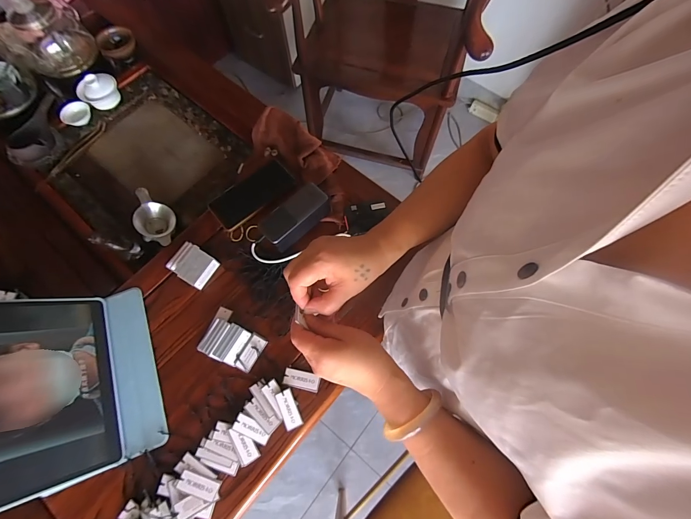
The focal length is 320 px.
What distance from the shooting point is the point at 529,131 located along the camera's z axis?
0.248 meters

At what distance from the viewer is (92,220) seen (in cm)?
69.0

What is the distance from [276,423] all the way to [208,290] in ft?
0.841

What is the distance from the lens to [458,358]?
23.1 centimetres

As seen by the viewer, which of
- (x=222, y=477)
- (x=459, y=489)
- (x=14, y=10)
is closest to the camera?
(x=459, y=489)

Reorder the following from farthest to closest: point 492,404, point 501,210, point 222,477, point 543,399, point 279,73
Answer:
point 279,73 > point 222,477 > point 501,210 > point 492,404 > point 543,399

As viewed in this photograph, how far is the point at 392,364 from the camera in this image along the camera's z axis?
320mm

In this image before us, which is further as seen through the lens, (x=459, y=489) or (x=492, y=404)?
(x=459, y=489)

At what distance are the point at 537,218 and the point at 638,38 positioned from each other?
110mm

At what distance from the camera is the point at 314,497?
3.647 ft

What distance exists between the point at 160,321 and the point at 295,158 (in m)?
0.398

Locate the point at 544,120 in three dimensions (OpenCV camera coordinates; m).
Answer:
(0.142, -0.099, 0.228)

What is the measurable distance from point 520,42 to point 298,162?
1.189 metres

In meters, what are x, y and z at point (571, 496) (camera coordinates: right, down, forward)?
(0.124, 0.129, 0.175)

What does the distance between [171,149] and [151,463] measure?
629mm

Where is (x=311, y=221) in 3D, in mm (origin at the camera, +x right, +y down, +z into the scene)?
(-64, -70, 595)

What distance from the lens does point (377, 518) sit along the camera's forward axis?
71.1 centimetres

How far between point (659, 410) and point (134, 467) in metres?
0.615

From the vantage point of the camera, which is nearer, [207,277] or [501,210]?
[501,210]

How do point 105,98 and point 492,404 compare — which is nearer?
point 492,404

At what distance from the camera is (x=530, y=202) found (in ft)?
0.690

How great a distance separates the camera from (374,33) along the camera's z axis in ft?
4.097

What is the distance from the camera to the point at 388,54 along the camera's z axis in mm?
1265
